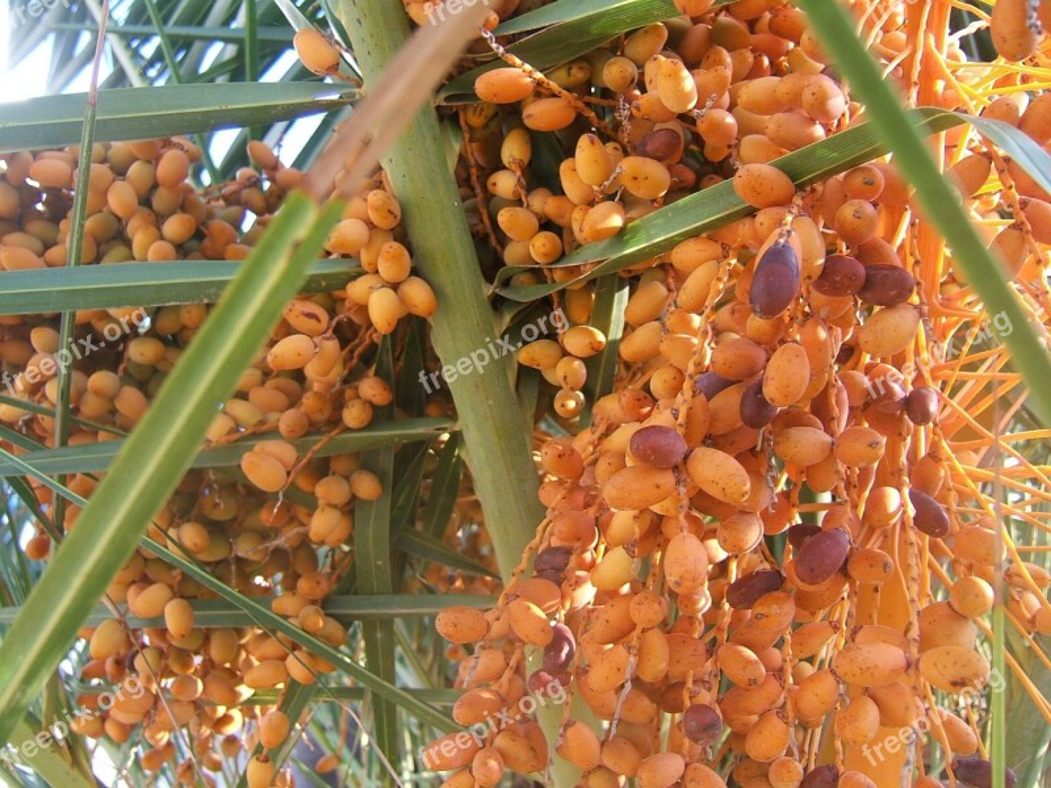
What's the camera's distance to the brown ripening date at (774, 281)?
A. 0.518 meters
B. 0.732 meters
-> A.
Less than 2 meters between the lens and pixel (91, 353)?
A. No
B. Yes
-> B.
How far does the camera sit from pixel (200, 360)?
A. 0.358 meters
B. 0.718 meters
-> A.
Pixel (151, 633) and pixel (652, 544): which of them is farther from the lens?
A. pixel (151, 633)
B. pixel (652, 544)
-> A.
